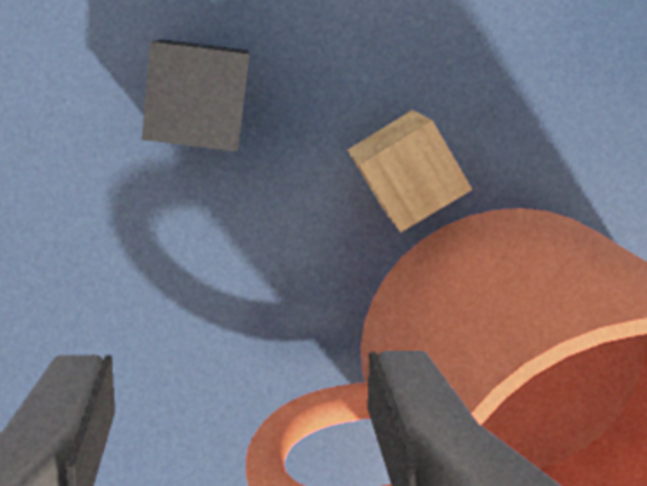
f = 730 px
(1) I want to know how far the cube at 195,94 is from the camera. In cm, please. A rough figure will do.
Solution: Roughly 18 centimetres
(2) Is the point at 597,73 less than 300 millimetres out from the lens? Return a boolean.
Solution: True
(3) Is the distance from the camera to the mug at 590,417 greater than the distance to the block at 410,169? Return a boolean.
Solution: True
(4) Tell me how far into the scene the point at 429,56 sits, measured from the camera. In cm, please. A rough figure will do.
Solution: Roughly 21 centimetres
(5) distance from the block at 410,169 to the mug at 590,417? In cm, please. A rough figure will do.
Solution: Roughly 11 centimetres
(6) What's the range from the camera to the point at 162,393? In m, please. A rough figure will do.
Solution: Roughly 0.23 metres
